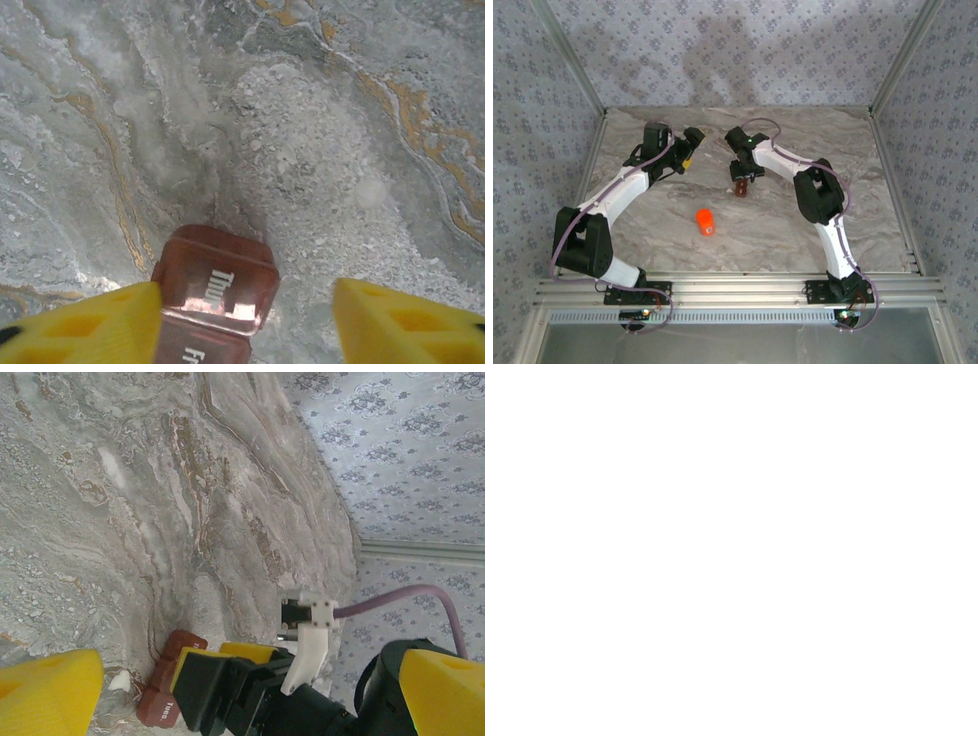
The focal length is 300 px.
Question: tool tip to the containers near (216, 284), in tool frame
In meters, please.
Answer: left by 0.010 / up by 0.003 / forward by 0.001

